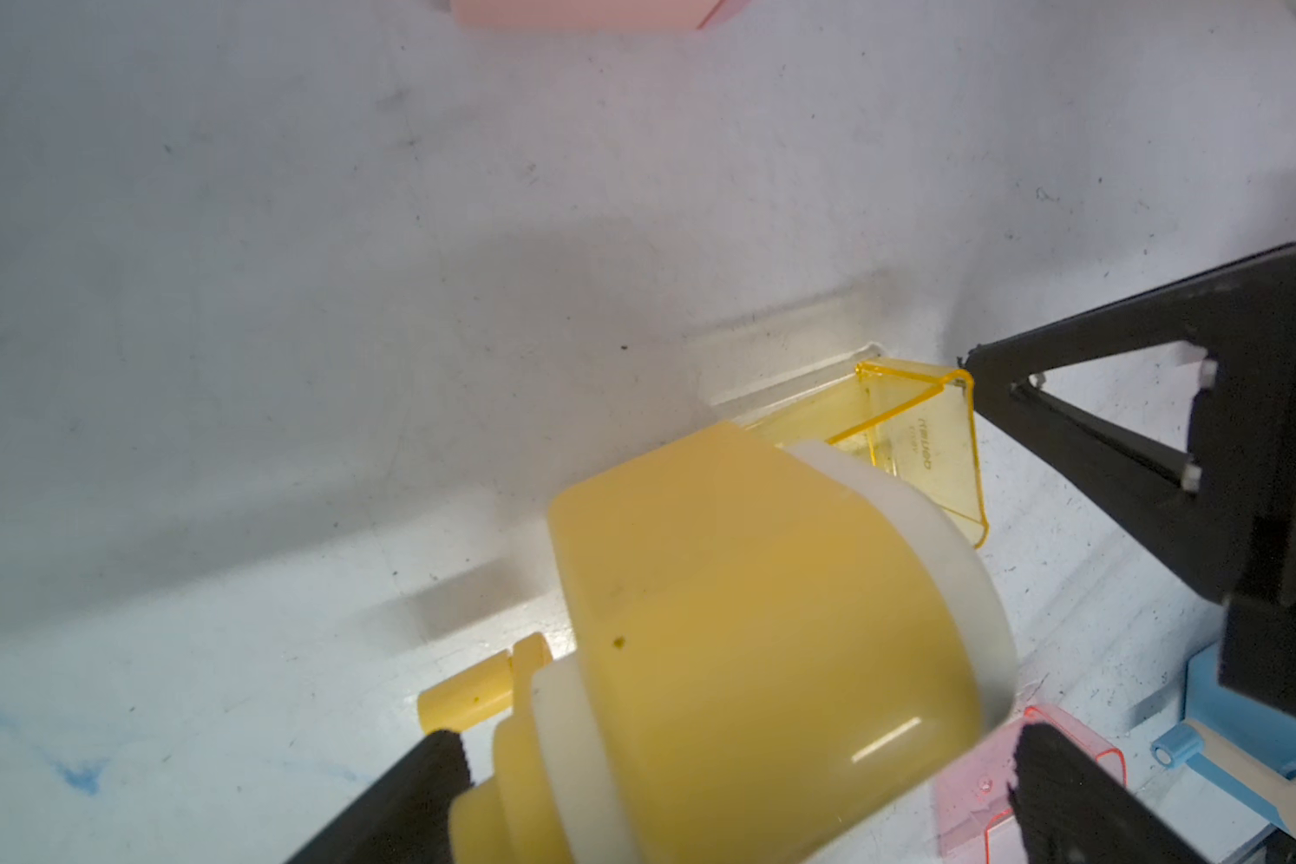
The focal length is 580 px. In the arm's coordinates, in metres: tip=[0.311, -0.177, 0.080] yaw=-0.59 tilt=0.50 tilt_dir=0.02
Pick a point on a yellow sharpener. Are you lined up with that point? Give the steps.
Yellow sharpener: pixel (756, 673)
Where the gripper would land: (709, 748)
Gap right in the image ≈ -0.001 m
Gap up in the image ≈ 0.022 m
Image right, in the arm's axes = (cos(yaw), sin(yaw)) = (cos(-0.59), sin(-0.59)) = (0.831, -0.556)
Image up, in the arm's axes = (-sin(yaw), cos(yaw)) = (0.556, 0.831)
Move = gap right × image right + gap up × image up = -0.001 × (0.831, -0.556) + 0.022 × (0.556, 0.831) = (0.011, 0.019) m
Goal = tip + move = (0.311, -0.177) + (0.011, 0.019) = (0.322, -0.158) m
Length of the move = √(0.011² + 0.019²) = 0.022 m
Lined up (within 0.02 m)? 0.022 ≥ 0.02, so no
